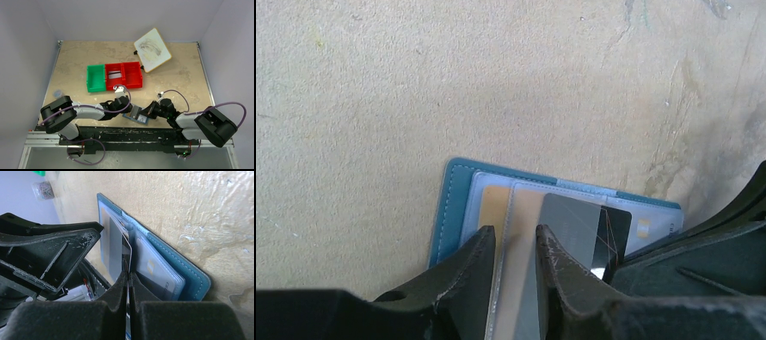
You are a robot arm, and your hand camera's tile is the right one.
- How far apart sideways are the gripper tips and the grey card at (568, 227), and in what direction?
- right: 0.027 m
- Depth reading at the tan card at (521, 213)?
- approx. 0.160 m
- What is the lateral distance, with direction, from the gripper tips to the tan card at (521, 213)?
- right: 0.003 m
